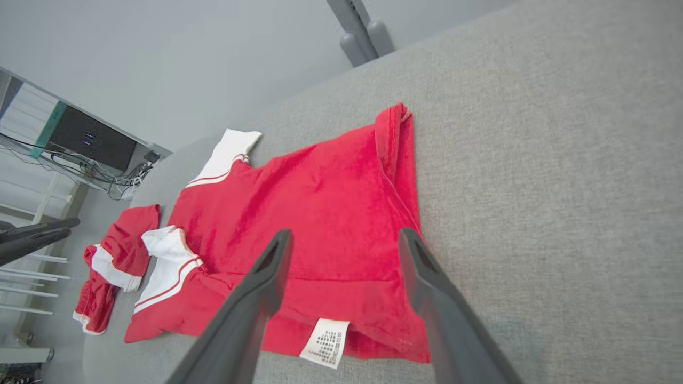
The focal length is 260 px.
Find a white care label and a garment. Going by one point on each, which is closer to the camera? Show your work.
White care label: at (323, 350), depth: about 16.8 cm
Garment: at (117, 257), depth: about 43.3 cm
Comparison: 16.8 < 43.3
Closer: white care label
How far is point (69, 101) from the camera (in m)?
0.845
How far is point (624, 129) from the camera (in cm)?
16.3
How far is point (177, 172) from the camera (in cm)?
51.3
